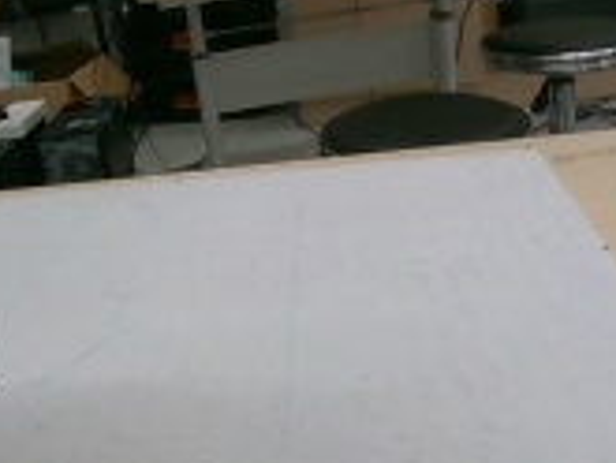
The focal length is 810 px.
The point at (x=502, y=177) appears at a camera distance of 42 cm.
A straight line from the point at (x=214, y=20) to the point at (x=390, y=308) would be 259 cm long.
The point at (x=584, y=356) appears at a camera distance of 28 cm.
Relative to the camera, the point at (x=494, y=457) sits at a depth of 23 cm.
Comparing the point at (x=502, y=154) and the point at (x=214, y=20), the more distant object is the point at (x=214, y=20).
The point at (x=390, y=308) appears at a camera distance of 31 cm.
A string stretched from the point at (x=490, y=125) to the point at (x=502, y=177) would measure 82 cm.
